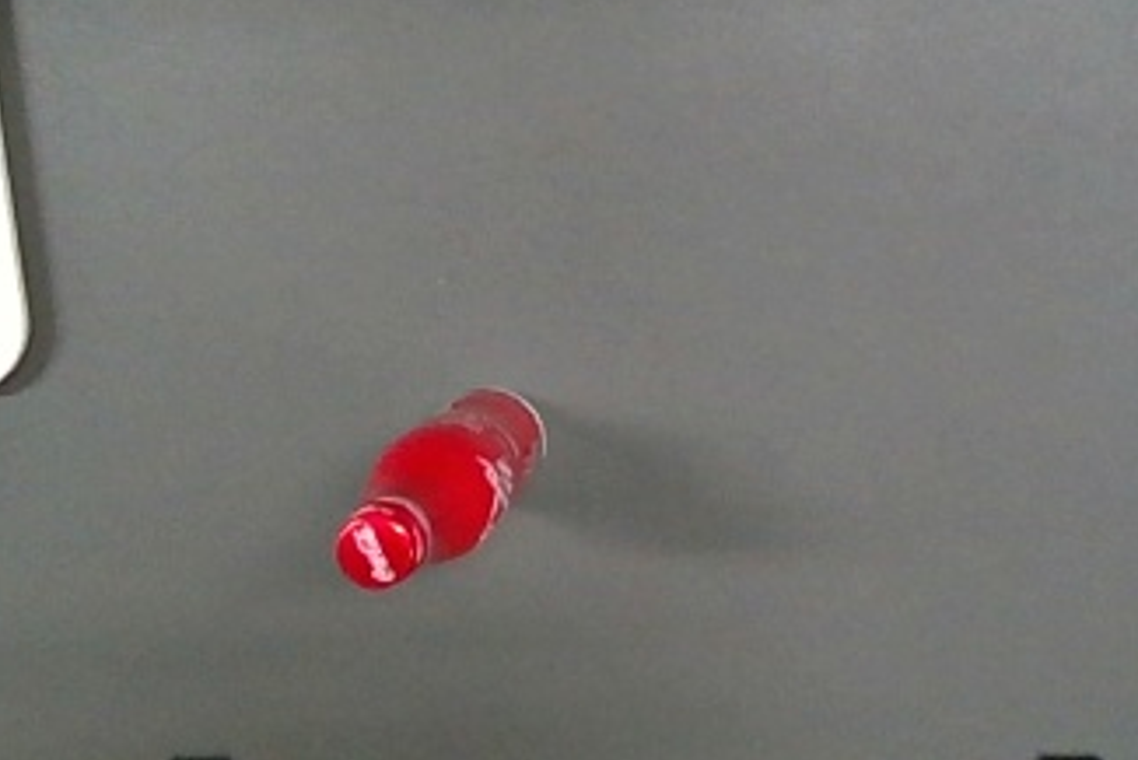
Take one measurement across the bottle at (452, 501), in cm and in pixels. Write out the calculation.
True span ≈ 4.8 cm
Edge pixels: (383, 455), (491, 527)
Span in pixels = √((491 - 383)² + (527 - 455)²) = 130 px
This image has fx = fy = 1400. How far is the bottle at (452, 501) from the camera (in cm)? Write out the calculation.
Depth = focal length × true span / span in pixels = 1400 × 4.8 / 130 = 51.7 cm
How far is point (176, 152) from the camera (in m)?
0.62
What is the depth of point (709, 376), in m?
0.62
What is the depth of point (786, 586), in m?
0.63
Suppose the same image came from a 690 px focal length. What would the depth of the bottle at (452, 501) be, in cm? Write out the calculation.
Depth = focal length × true span / span in pixels = 690 × 4.8 / 130 = 25.5 cm
